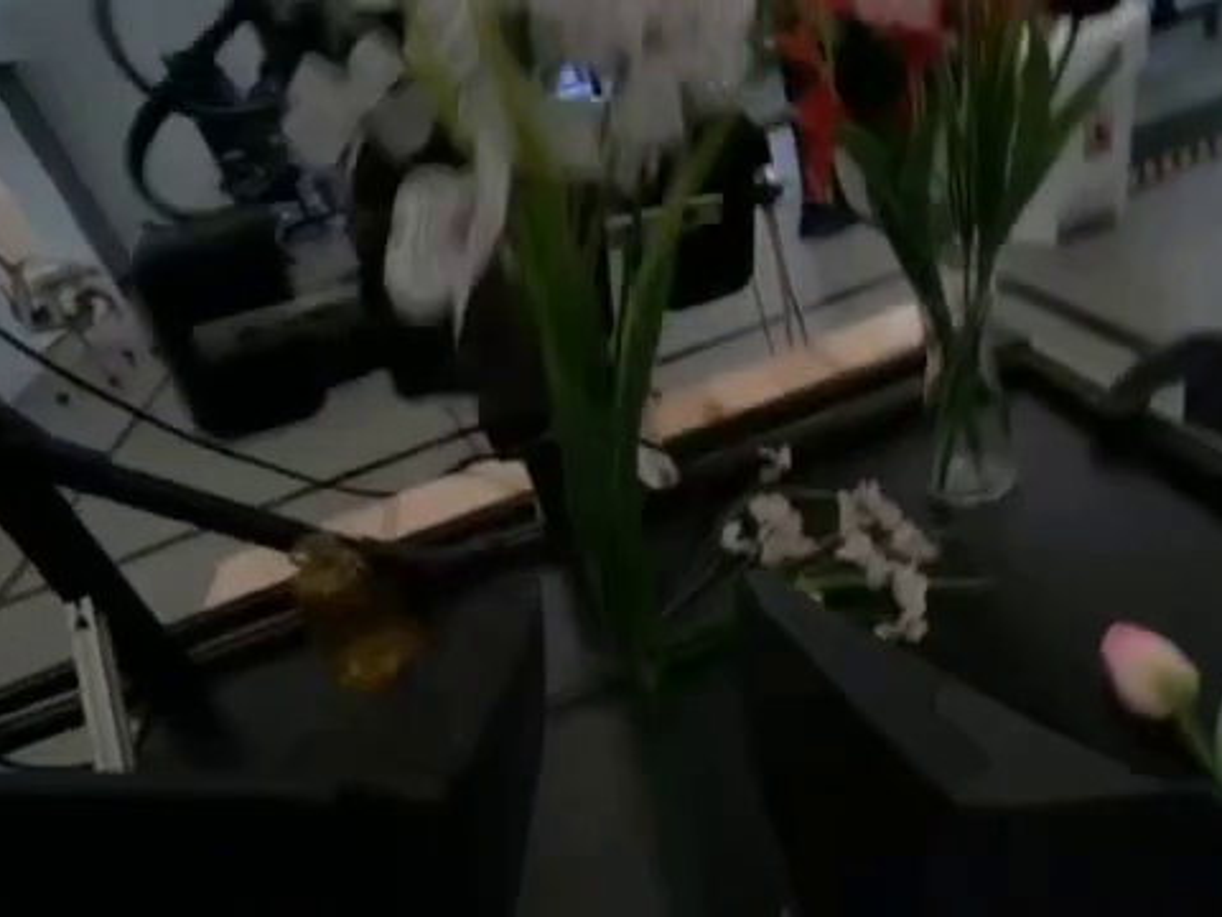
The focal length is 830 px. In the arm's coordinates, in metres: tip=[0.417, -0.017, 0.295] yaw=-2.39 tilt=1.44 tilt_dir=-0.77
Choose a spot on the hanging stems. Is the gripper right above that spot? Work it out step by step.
Hanging stems: pixel (607, 485)
Where the gripper would land: below the image
Error right in the image ≈ -0.012 m
Error up in the image ≈ 0.089 m
Image right, in the arm's axes = (cos(yaw), sin(yaw)) = (cos(-2.39), sin(-2.39)) = (-0.731, -0.683)
Image up, in the arm's axes = (-sin(yaw), cos(yaw)) = (0.683, -0.731)
Move = error right × image right + error up × image up = -0.012 × (-0.731, -0.683) + 0.089 × (0.683, -0.731) = (0.070, -0.057) m
Goal = tip + move = (0.417, -0.017) + (0.070, -0.057) = (0.487, -0.074) m
Length of the move = √(0.070² + (-0.057)²) = 0.090 m
Lined up (within 0.02 m)? 0.090 ≥ 0.02, so no
